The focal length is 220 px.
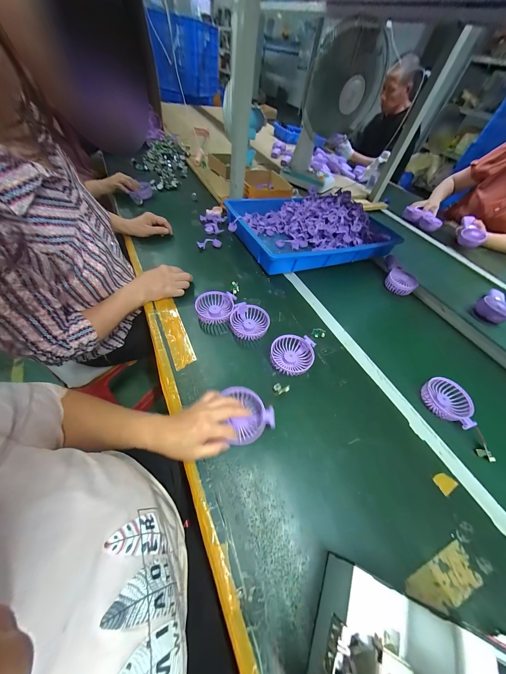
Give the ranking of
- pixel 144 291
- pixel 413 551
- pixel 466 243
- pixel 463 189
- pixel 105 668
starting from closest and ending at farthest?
pixel 105 668 < pixel 413 551 < pixel 144 291 < pixel 466 243 < pixel 463 189

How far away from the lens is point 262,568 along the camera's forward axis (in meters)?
0.29

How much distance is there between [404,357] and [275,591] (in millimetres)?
762

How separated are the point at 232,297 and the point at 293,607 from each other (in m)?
0.52

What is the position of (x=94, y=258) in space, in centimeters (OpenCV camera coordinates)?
(-31.4, -15.5, 43.8)

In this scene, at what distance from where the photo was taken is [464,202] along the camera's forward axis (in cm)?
110.3

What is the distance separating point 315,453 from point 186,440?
217 mm

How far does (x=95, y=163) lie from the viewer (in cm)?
98.7

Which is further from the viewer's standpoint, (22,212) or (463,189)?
(463,189)

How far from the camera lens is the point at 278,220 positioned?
794 mm

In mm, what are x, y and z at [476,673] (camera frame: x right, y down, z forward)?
(166, 250, 163)

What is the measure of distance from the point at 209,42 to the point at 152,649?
2.69m

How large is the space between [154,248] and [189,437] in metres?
0.60

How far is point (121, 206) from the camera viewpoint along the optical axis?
793 millimetres

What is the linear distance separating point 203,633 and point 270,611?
131 millimetres

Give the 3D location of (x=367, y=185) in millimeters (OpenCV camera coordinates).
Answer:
(599, -794, 1156)

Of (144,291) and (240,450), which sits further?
(144,291)

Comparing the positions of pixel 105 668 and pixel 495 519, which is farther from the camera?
pixel 495 519

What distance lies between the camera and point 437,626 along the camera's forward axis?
21.2 centimetres

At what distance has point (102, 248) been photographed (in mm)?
465

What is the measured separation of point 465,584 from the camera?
29.2 centimetres

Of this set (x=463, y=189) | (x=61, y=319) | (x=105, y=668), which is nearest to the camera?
(x=105, y=668)

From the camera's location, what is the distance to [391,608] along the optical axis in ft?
0.72
